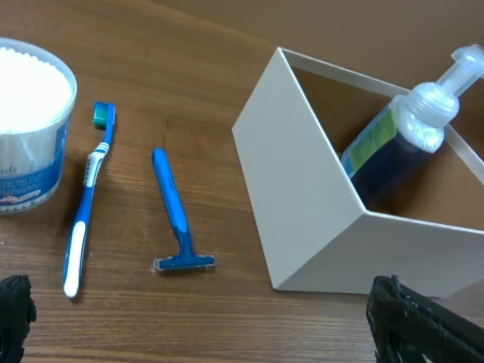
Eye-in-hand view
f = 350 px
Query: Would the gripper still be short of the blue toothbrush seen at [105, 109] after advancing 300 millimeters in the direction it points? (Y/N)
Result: N
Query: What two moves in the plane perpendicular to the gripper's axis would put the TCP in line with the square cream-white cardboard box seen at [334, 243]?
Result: right: 80 millimeters; down: 63 millimeters
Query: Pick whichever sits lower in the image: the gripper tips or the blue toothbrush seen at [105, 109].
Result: the gripper tips
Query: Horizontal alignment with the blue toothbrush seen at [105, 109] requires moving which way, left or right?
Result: left
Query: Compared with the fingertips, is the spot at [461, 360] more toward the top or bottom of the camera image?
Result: bottom
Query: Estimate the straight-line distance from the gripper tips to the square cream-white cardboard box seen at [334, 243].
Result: 144 millimeters
